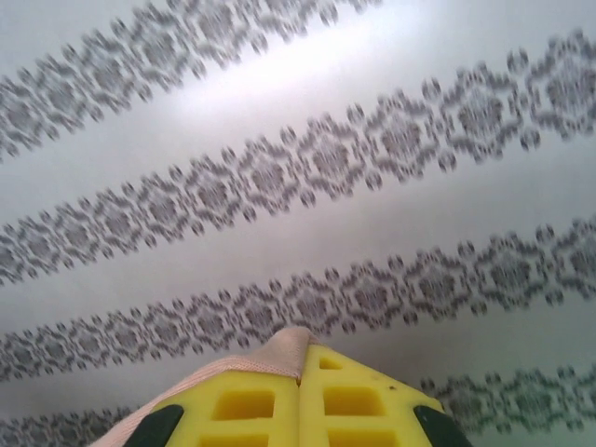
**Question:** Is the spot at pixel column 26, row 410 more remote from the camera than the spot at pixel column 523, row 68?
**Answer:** Yes.

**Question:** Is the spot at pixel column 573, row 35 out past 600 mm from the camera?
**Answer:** No.

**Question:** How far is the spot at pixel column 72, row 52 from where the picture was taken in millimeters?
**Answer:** 340 mm.

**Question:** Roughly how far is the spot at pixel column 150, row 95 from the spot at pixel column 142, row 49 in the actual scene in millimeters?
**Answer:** 39 mm.

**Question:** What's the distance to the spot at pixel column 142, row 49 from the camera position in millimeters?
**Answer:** 323 mm.

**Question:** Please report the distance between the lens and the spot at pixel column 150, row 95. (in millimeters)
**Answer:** 334 mm.

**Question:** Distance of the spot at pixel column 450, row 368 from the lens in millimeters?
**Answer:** 347 mm.

